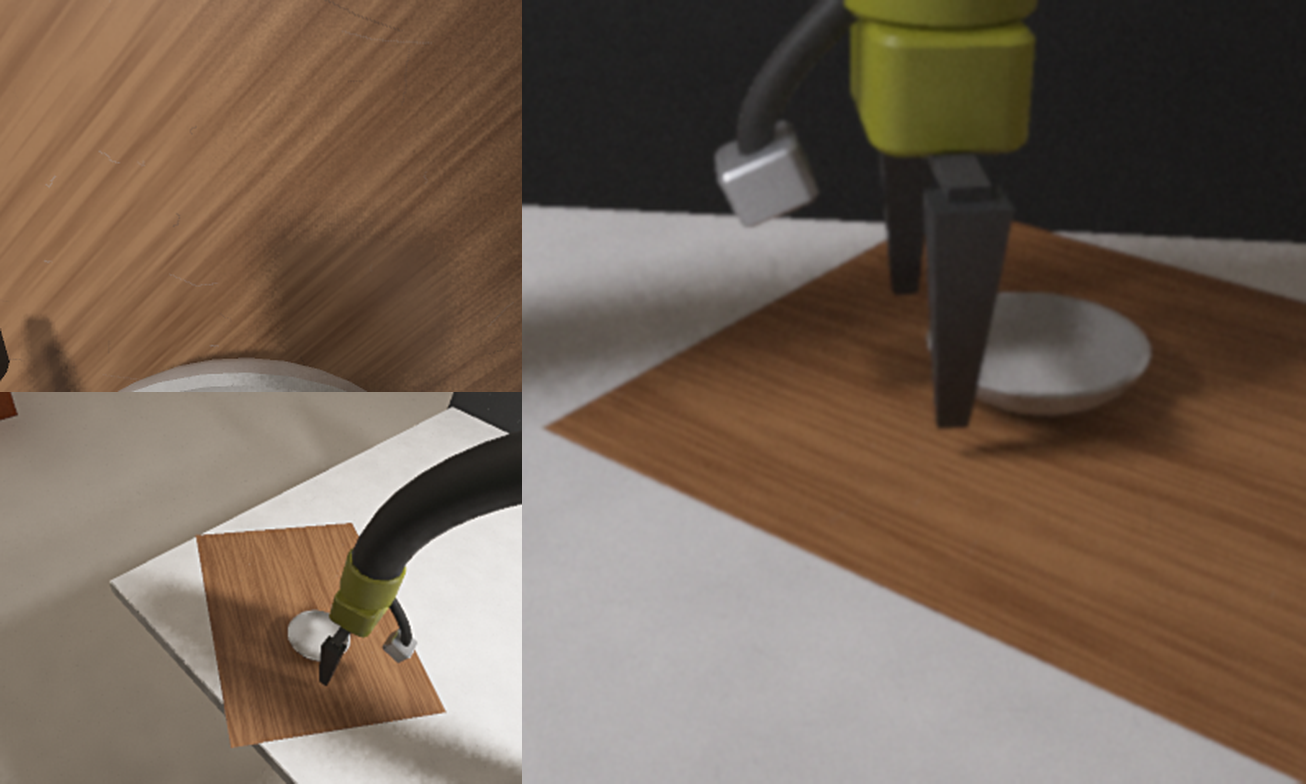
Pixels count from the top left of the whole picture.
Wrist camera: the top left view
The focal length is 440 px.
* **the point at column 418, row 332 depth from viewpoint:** 10.1 cm
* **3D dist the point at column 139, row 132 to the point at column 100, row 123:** 0.7 cm
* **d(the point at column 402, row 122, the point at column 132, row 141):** 5.2 cm
